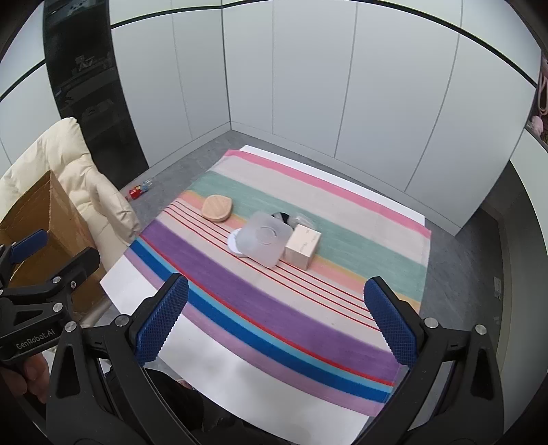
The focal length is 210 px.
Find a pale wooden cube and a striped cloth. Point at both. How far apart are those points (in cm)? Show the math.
Pale wooden cube: pixel (303, 248), depth ~ 33.3 cm
Striped cloth: pixel (260, 308), depth ~ 31.8 cm
Gap in the image plane ~ 12.0 cm
Depth gap = 33.3 - 31.8 = 1.5 cm
Distance = sqrt(gap in the image plane**2 + depth gap**2) = sqrt(12.0**2 + 1.5**2) = 12.1 cm
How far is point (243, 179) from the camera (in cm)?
51.8
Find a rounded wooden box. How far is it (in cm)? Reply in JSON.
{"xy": [217, 208], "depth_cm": 43.3}
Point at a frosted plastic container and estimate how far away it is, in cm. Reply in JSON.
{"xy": [263, 241], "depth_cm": 35.4}
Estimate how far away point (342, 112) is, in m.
1.017
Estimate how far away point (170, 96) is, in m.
1.061
